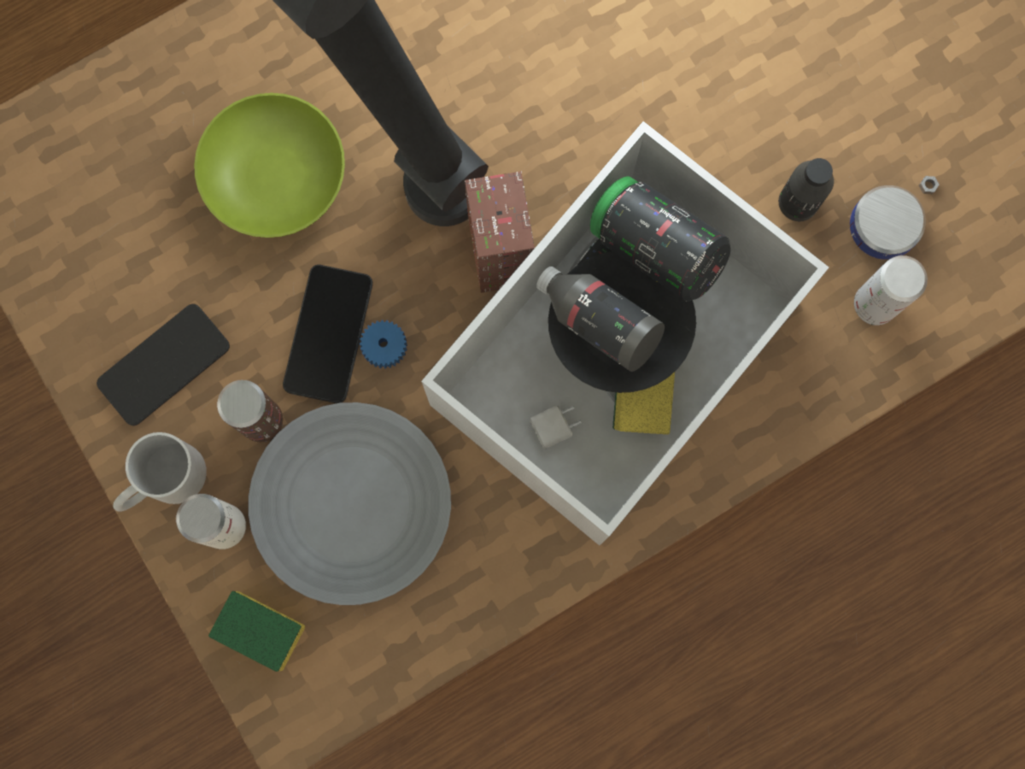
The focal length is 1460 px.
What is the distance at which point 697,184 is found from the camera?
1638 millimetres

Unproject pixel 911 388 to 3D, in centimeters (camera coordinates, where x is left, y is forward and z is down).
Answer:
(-47.6, 174.3, 0.5)

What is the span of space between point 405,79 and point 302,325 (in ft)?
1.692

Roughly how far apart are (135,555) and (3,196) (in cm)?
87.0

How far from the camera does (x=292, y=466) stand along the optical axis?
1717mm

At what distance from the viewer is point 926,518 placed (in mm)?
2489

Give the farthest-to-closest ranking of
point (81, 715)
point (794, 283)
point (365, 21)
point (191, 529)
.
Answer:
point (81, 715), point (794, 283), point (191, 529), point (365, 21)

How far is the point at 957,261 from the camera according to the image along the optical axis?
1.768 metres

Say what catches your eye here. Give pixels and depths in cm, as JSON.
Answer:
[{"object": "mug", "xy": [161, 471], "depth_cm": 172.1}, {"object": "can", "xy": [210, 521], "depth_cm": 158.1}]

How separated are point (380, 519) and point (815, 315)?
0.574 metres

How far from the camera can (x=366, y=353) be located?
1726mm

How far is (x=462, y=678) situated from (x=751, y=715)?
0.485 metres

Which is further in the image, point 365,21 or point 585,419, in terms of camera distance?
point 585,419

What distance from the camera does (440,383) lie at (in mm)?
1629

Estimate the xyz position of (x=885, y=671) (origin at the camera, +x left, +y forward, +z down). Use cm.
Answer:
(-62.5, 244.7, 48.0)

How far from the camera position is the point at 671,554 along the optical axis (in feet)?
8.132

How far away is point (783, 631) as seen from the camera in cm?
245.8

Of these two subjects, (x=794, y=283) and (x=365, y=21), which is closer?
(x=365, y=21)
